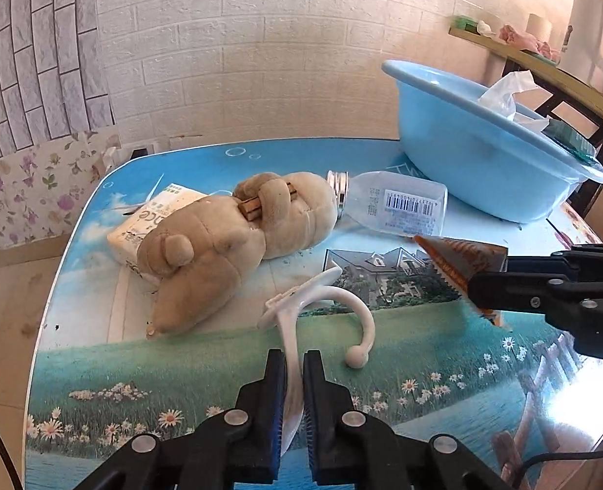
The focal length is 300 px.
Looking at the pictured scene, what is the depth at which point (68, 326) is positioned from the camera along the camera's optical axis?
129mm

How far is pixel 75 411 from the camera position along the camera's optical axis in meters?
0.096

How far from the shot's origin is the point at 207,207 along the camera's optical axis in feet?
0.418

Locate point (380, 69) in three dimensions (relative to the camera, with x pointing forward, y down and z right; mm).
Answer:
(681, -471, 209)

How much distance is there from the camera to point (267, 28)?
568 mm

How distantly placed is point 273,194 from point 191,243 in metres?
0.043

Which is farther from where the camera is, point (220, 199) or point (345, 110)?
point (345, 110)

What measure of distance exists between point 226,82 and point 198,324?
68.7 cm

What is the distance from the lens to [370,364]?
130mm

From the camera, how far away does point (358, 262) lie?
0.584 feet

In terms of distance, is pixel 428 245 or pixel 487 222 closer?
pixel 428 245

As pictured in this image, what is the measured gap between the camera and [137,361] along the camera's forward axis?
0.121m

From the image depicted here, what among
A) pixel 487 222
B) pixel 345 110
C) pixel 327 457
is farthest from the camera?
pixel 345 110

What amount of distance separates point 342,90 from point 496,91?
64.3cm

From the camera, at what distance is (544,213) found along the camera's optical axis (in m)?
0.214

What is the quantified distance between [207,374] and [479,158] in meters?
0.231

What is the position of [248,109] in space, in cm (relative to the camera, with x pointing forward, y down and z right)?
(71.1, -35.4, -13.2)

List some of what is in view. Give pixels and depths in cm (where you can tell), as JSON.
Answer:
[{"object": "picture-printed table", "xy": [173, 370], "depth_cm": 12.0}, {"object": "blue basin", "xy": [476, 150], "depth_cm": 19.2}, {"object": "white plastic hook", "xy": [290, 307], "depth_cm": 13.6}, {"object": "clear bottle", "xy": [398, 204]}, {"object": "tan plush toy", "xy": [232, 243], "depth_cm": 12.3}, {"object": "tissue pack", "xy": [149, 219], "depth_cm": 16.3}]
